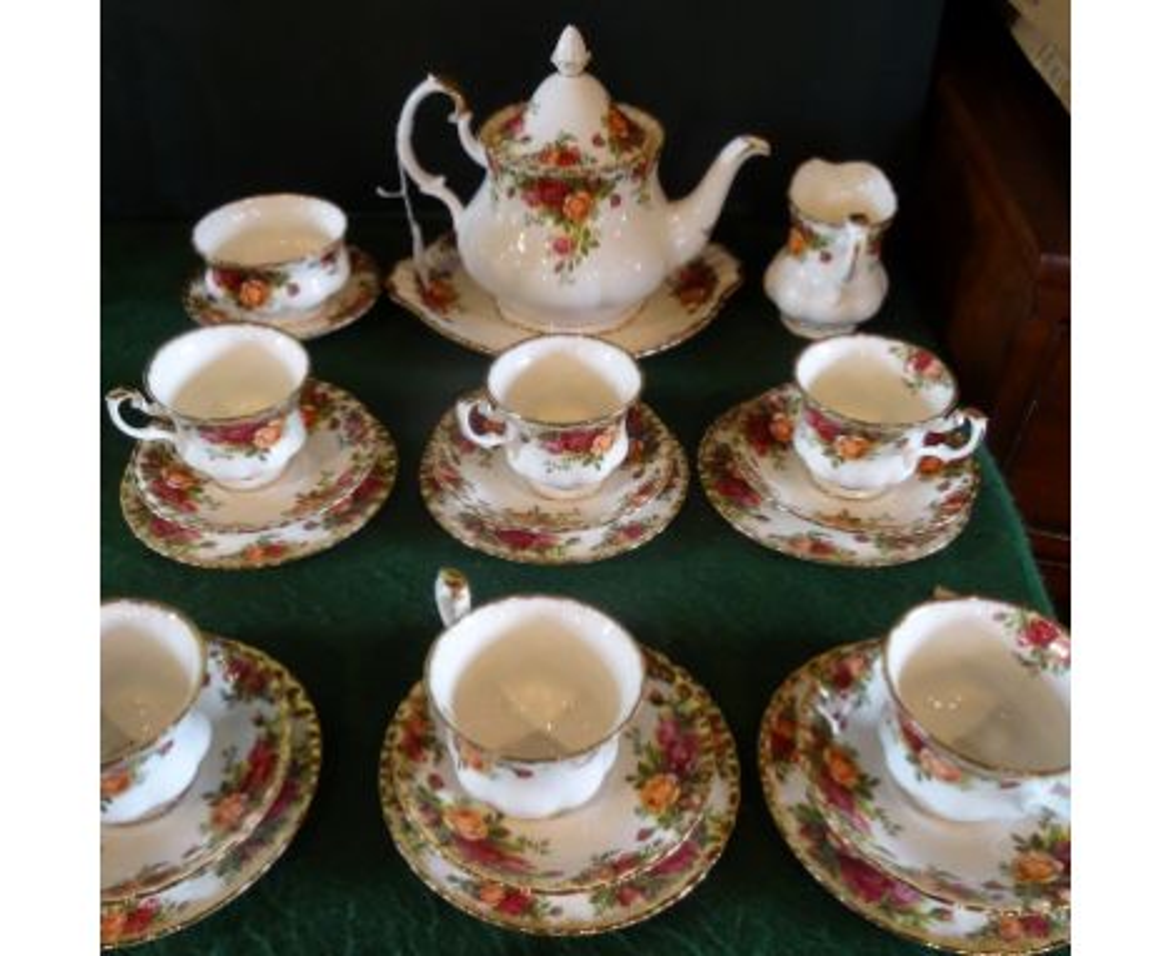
Is the stacked cup and saucer at (554, 769)'s width under 0.2 meters?
Yes.
For a two-finger grasp, how wide is the gold rimmed saucer at (594, 899) (meters)? No need to be exact. Number only.
0.13
How long is the small jug (meters)? No need to be exact. Number only.
0.11
How wide do my fingers need to spread to hold the teacup at (531, 696) (meters)? No need to be exact. Number only.
0.10
